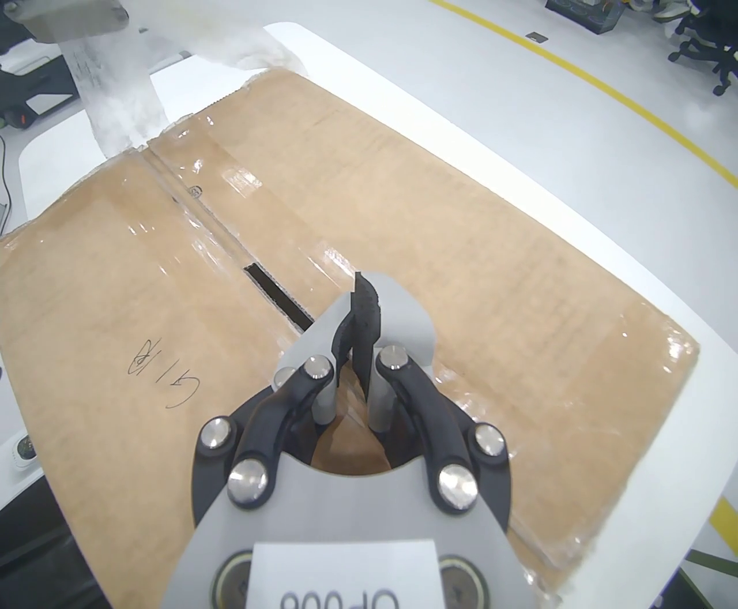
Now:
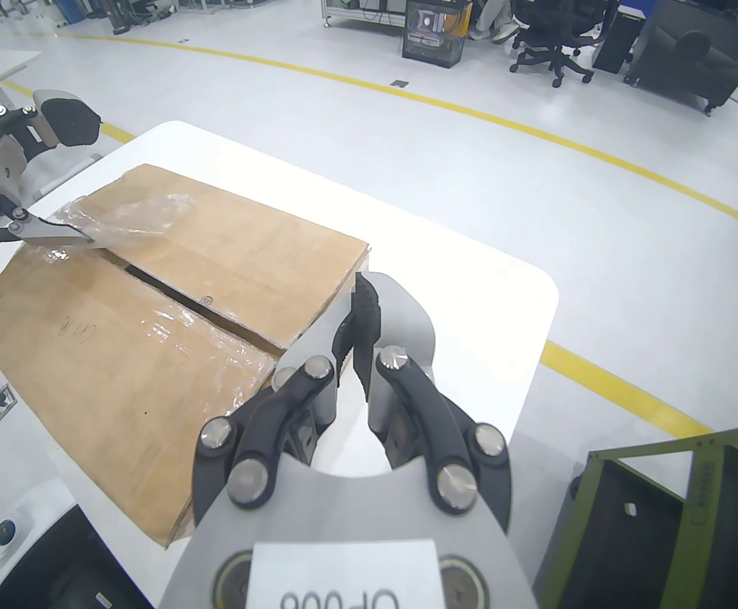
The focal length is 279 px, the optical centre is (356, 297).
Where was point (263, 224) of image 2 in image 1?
[496, 235]
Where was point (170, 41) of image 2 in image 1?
out of view
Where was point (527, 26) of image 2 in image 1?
[697, 12]
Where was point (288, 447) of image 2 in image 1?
on the gripper
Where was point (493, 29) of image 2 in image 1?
[658, 4]
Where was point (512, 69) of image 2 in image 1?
[671, 57]
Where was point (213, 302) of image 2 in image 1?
hidden
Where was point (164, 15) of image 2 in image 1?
out of view
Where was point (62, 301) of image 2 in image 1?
[131, 288]
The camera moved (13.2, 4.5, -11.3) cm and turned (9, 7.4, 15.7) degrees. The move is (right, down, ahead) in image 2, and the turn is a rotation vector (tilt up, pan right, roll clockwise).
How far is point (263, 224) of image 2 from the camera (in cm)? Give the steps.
Same point in image 1: (496, 235)
Lens distortion: small
Corrected for the turn = (496, 235) rotated by (-9, -7.4, -15.7) degrees = (436, 253)
Disparity in x = 436 - 263 = 173 px
Pixels from centre = 436 - 356 = 80 px
Depth = (focal length * move right - pixels from centre * move ahead) / disparity = (279 * 13.2 - 80 * (-11.3)) / 173 = (3682.8 - (-904)) / 173 = 4586.8 / 173 = 26.5 cm
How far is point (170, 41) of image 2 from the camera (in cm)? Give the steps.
Same point in image 1: out of view, so can't triangulate
Depth by eye: about 295.7 cm
